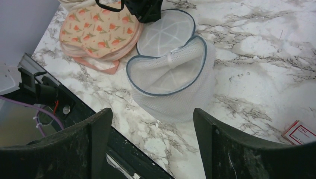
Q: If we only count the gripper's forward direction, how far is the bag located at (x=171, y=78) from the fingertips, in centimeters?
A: 19 cm along the approach axis.
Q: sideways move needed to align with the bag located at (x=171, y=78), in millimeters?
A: 40 mm to the right, approximately.
